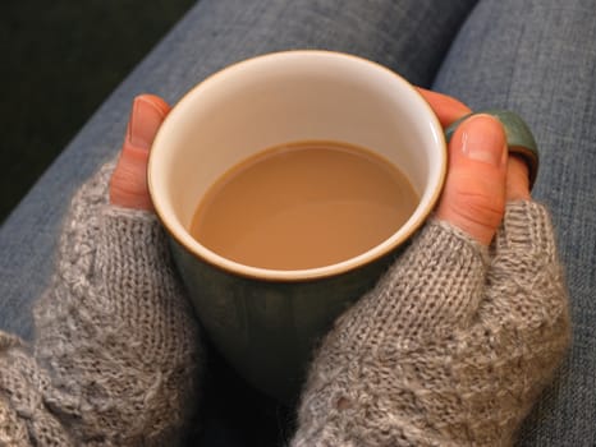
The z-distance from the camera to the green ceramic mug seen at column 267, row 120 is 38.3 cm.
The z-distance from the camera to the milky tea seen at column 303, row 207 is 38.6 cm.
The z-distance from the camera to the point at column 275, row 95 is 37.5 cm.
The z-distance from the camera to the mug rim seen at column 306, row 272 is 32.0 cm.
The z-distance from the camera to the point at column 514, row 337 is 36.0 cm.
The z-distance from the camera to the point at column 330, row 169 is 39.2 cm.
